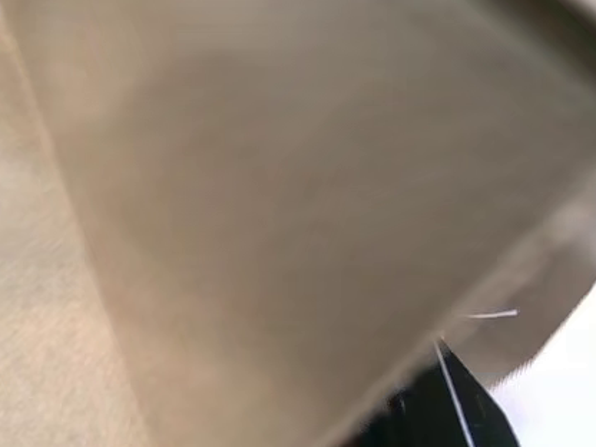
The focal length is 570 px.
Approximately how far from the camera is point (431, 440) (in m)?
0.066

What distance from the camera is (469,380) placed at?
0.073 meters

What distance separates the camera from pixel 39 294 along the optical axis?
8.2cm

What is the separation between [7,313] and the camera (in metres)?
0.078
